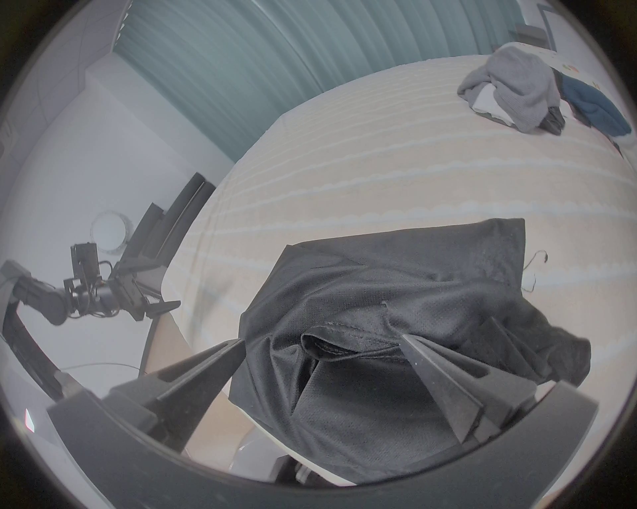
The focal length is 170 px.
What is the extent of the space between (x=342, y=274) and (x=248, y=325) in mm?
121

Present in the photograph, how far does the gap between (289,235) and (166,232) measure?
7.054 ft

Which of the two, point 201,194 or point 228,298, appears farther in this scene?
point 201,194

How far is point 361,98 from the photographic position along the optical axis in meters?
0.461

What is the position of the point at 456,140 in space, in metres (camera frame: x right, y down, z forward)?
(0.208, -0.173, 0.185)

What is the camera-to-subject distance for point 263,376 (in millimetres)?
150

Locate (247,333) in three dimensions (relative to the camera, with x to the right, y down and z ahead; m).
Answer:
(-0.081, 0.089, 0.177)

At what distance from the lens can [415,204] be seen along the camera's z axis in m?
0.180

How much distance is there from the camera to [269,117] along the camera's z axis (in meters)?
1.370

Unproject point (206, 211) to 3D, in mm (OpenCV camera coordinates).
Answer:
(-517, -201, 691)

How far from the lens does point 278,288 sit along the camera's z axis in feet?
0.607

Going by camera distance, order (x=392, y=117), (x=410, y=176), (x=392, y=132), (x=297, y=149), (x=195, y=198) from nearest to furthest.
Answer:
(x=410, y=176) < (x=392, y=132) < (x=392, y=117) < (x=297, y=149) < (x=195, y=198)

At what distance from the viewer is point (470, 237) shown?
0.120 metres

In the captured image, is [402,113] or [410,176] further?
[402,113]

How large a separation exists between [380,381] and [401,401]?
22 mm

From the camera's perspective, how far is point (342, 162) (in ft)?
0.977

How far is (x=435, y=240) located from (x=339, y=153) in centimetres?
27.3

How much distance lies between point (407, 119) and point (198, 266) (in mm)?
633

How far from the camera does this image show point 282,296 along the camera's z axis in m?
0.178

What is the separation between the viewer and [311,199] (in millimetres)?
289

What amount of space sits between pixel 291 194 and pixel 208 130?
2318 millimetres

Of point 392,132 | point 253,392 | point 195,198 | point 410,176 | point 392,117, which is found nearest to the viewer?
point 253,392
